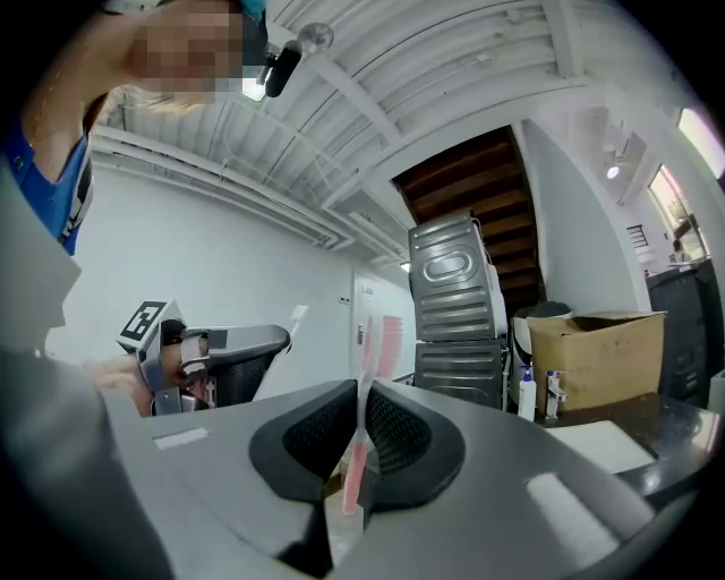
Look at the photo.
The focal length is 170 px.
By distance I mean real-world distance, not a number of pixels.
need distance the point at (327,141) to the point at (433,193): ~3.9 ft.
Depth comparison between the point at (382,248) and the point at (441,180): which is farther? The point at (382,248).
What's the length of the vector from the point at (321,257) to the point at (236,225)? ~4.0 ft.
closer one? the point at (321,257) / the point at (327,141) The point at (327,141).
